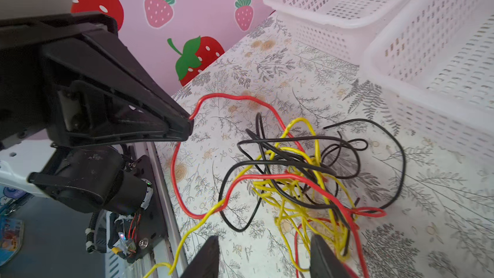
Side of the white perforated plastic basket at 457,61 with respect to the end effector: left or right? right
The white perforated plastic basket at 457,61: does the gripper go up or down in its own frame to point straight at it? up
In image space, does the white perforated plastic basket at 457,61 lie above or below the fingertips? above
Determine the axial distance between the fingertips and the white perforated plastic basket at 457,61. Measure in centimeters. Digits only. 23.5
